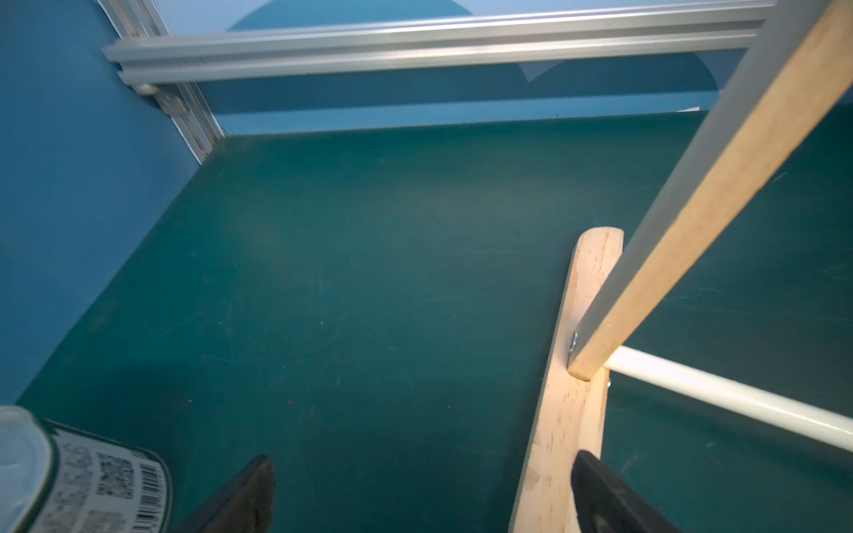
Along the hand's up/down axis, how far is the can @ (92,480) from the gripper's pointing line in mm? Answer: 28 mm down
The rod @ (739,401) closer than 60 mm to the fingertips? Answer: no
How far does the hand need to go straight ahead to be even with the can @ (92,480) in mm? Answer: 9 mm
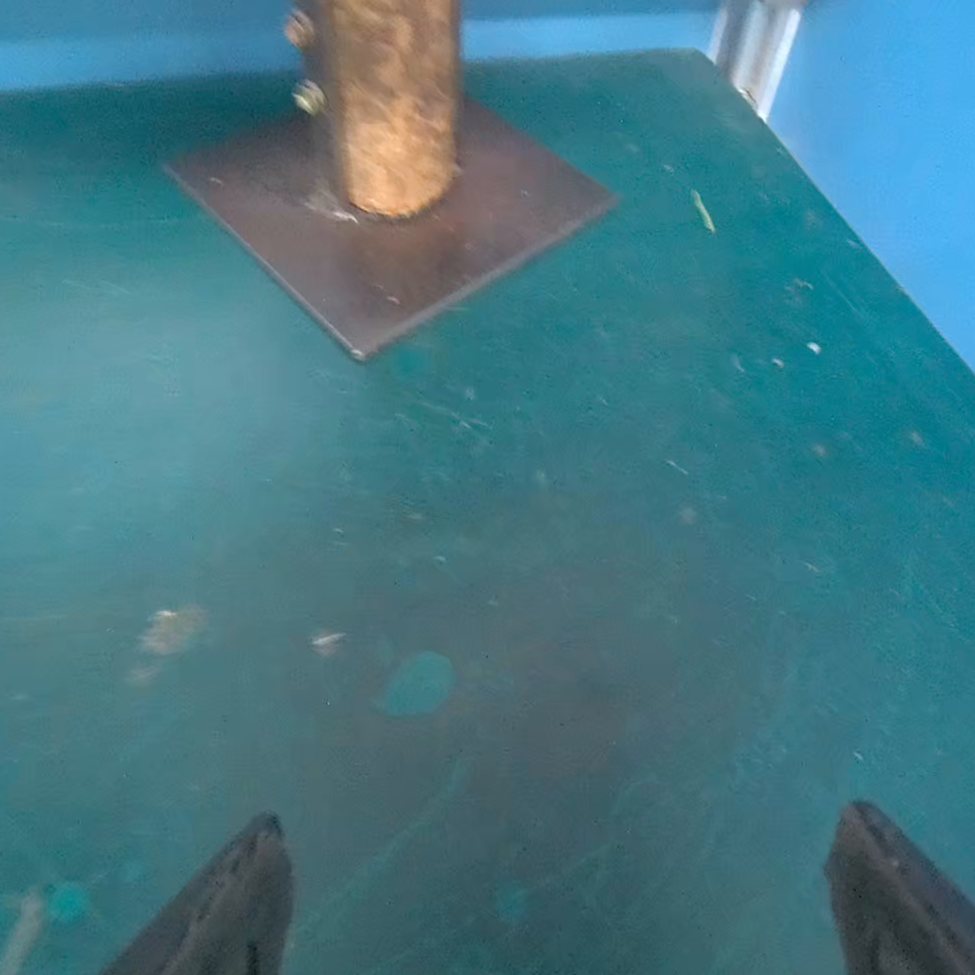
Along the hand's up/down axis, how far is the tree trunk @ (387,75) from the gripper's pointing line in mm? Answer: 103 mm up
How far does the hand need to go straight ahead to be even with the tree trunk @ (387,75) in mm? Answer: 232 mm
